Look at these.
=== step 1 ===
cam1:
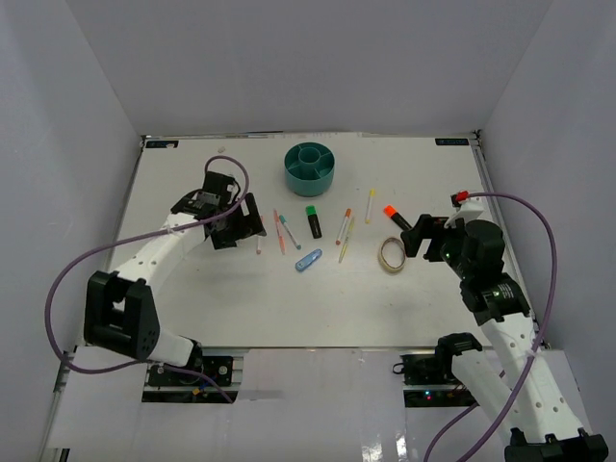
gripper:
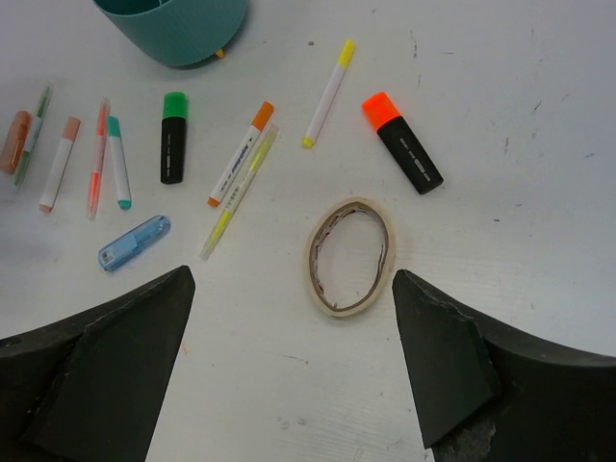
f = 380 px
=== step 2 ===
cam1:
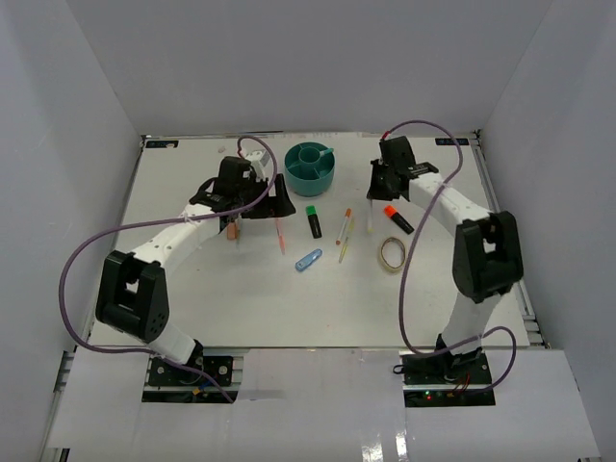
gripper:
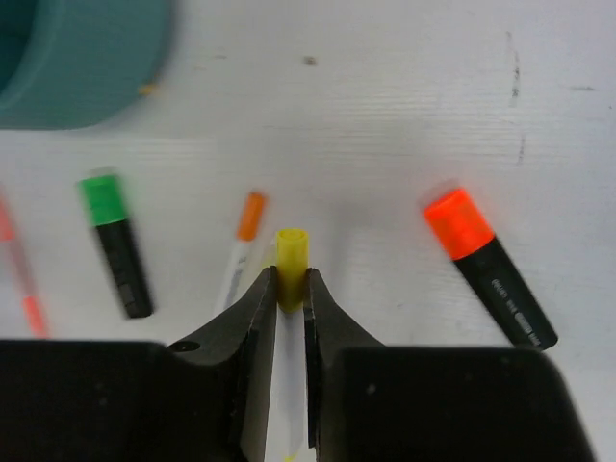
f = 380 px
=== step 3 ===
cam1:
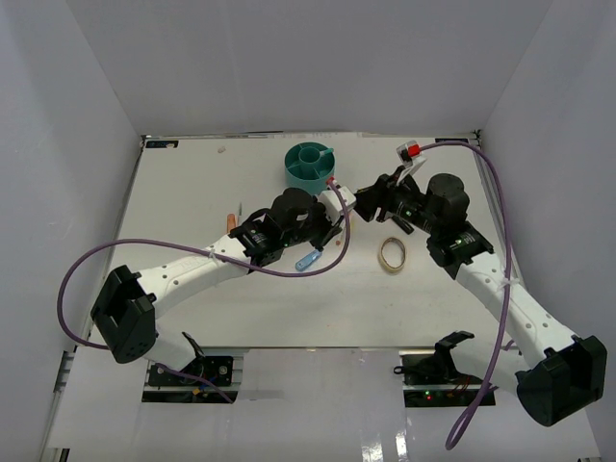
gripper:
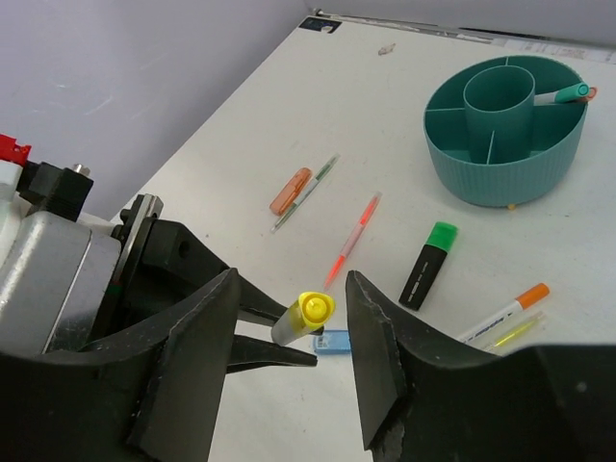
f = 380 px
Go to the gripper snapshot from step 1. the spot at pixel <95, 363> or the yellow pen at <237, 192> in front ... The spot at pixel <95, 363>.
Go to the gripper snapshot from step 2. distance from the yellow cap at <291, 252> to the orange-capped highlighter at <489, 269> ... 121 millimeters.
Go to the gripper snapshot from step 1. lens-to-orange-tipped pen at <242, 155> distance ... 387 millimeters.
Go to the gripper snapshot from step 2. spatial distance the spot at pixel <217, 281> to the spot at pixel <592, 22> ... 244 millimeters.
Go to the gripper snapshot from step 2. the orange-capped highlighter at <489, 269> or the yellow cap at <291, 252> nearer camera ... The yellow cap.
